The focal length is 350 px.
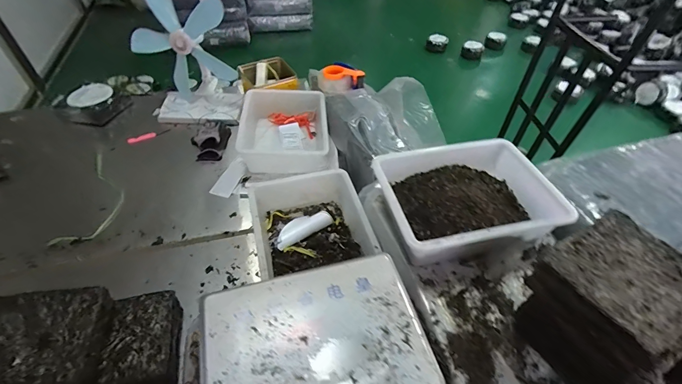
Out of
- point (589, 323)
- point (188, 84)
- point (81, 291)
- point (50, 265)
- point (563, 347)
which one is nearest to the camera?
point (589, 323)

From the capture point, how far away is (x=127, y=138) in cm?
122.2

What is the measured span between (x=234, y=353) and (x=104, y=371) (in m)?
0.329

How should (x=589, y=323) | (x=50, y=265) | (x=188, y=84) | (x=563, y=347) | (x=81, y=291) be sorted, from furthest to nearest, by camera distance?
(x=188, y=84) → (x=50, y=265) → (x=81, y=291) → (x=563, y=347) → (x=589, y=323)

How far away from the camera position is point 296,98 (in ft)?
4.289

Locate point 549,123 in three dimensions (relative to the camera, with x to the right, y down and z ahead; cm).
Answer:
(85.1, -28.2, 141.5)

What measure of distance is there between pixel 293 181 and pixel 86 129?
84.4 cm

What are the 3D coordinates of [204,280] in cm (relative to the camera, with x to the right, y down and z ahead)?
(-34.2, 22.0, 86.3)

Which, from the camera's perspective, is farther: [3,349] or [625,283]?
[3,349]

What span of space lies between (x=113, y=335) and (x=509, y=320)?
2.525ft

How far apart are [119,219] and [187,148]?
0.332 m

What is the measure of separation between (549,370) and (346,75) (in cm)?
108.5

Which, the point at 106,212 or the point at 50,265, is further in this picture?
the point at 106,212

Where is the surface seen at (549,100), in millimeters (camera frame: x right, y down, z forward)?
(885, -389, 1467)

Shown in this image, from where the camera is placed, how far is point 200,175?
3.644ft

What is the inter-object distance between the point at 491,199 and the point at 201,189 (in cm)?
82.8

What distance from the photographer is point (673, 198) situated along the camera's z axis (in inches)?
30.03

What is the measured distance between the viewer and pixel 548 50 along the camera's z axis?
4.573 ft

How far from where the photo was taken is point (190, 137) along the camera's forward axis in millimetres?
1277

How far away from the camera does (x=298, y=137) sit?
1.249 meters

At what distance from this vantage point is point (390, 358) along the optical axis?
1.646 ft

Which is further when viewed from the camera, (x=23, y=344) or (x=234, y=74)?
(x=234, y=74)

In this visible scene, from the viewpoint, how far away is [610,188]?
2.568 ft
